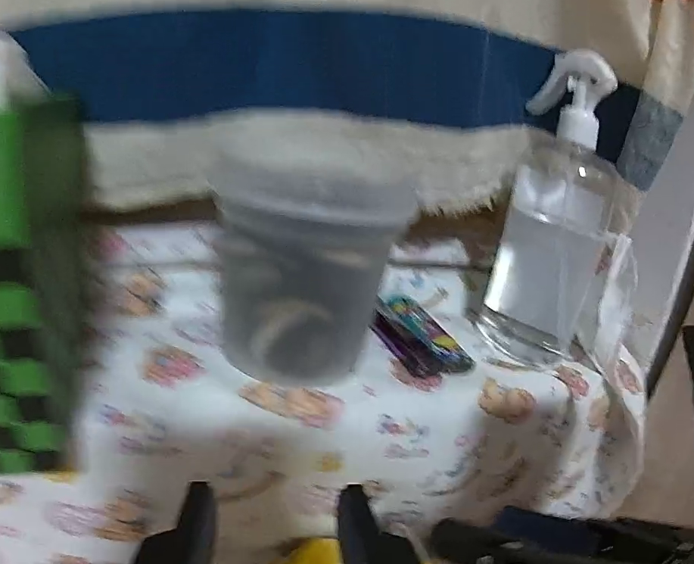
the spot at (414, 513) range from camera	10 in.
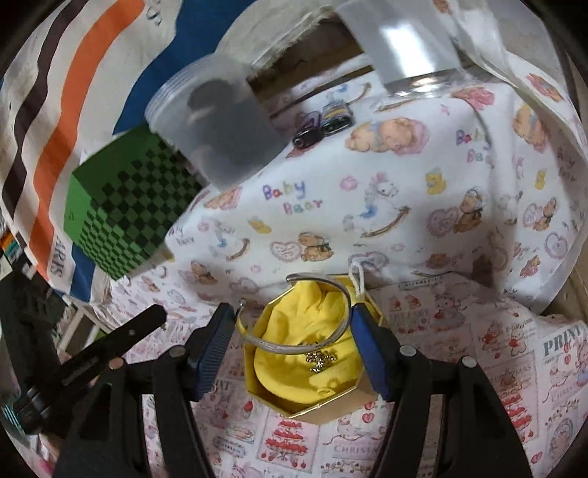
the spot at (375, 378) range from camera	3 in.
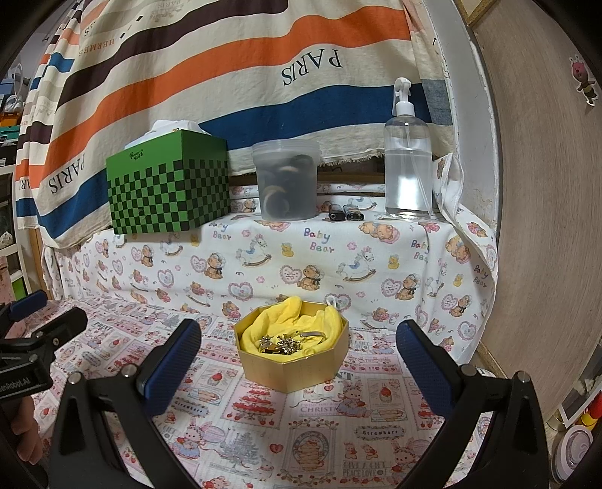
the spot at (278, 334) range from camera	10 in.
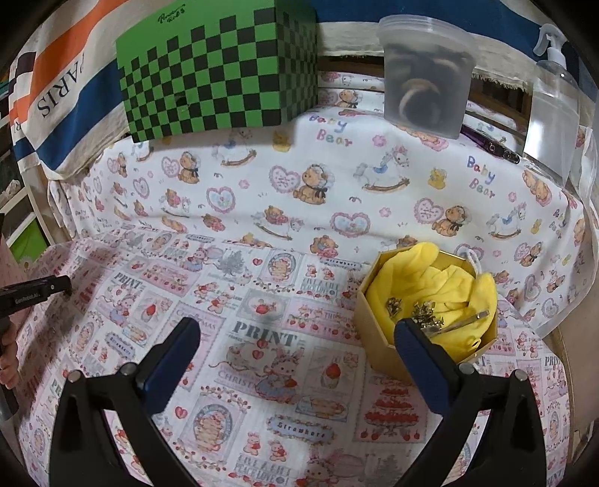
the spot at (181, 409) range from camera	5 in.
